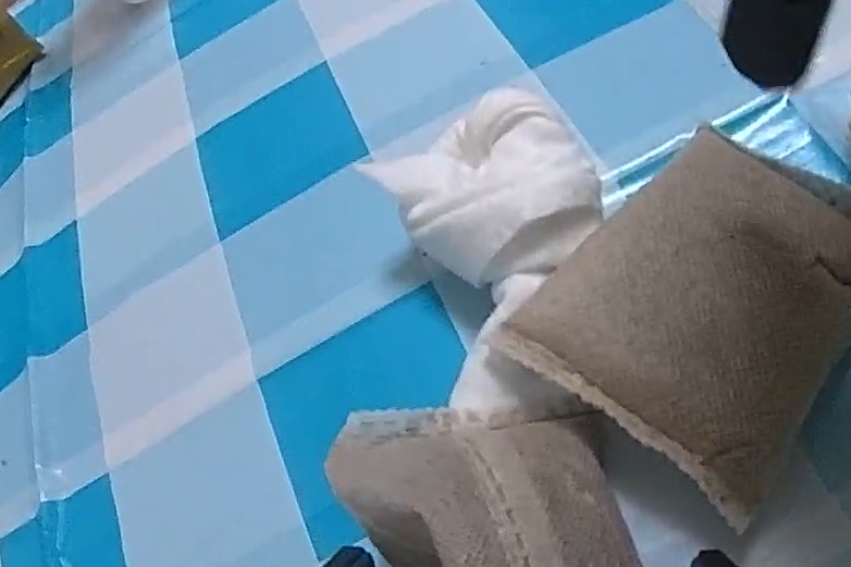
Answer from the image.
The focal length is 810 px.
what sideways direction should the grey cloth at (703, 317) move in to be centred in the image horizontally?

left

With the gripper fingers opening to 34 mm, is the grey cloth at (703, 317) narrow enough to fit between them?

no

